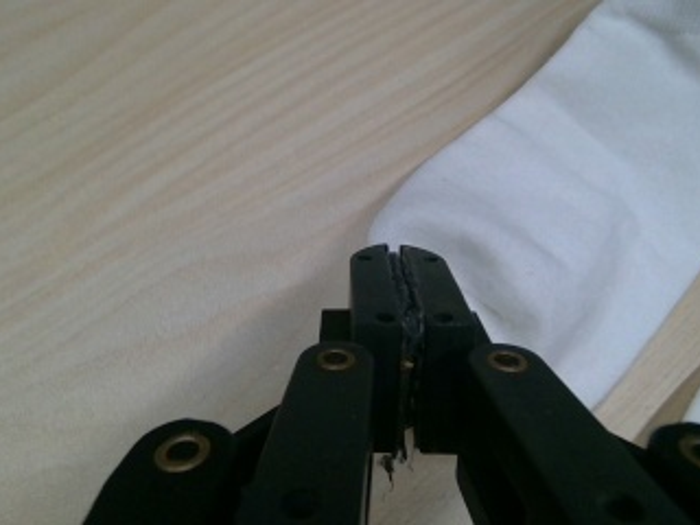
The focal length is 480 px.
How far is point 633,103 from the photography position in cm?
16.8

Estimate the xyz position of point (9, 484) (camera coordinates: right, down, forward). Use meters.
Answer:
(-0.077, 0.051, 0.107)

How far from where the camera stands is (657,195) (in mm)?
156

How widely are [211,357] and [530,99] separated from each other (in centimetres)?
13.7

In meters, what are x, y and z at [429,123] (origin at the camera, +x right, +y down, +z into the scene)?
(0.027, -0.047, 0.159)

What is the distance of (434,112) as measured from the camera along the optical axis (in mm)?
162

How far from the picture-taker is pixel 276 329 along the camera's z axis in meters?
0.127

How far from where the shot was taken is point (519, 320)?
116 millimetres

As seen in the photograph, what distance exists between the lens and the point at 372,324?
0.258ft

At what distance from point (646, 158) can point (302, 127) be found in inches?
4.66

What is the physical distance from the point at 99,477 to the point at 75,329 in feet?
0.124

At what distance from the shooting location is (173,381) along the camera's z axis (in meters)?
0.119

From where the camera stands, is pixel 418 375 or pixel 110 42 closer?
pixel 418 375

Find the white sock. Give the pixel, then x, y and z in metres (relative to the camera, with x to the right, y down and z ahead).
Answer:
(591, 219), at (0.074, -0.013, 0.144)

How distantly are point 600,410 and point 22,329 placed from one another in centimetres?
15.2

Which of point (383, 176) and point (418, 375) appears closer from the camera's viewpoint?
point (418, 375)

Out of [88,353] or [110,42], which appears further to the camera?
[110,42]

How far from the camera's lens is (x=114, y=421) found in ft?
0.375
